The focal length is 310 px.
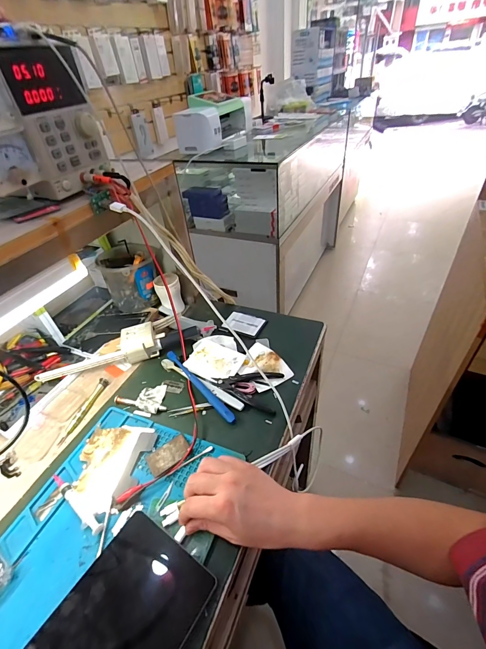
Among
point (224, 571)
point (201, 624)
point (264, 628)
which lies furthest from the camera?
point (264, 628)

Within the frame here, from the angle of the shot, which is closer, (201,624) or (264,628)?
(201,624)

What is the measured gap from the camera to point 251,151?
1.539 metres

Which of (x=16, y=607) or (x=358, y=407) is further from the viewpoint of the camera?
(x=358, y=407)

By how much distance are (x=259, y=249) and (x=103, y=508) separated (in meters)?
1.114

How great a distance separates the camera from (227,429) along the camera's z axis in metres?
0.473

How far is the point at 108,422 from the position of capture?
19.38 inches

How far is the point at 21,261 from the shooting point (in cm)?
36.3

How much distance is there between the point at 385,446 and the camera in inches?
48.75

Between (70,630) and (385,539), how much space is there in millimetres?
333

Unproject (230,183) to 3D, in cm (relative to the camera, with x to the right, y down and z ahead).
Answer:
(-7.6, -84.1, 183.5)

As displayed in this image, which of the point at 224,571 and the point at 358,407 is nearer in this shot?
the point at 224,571

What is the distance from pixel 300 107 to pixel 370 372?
1491mm

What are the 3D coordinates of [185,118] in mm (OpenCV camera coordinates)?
(-219, -777, 1162)

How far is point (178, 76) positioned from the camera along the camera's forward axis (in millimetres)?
1887

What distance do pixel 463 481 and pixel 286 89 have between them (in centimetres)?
208.9

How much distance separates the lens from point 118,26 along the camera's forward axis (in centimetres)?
148.7

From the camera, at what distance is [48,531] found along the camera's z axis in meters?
0.386

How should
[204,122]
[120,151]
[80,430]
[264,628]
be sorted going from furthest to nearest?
[120,151], [204,122], [264,628], [80,430]

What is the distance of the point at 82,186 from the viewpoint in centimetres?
43.5

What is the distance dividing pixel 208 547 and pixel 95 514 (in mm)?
152

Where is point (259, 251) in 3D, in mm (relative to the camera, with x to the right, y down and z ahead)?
(71, -317, 1333)

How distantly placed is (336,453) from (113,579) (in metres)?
1.119
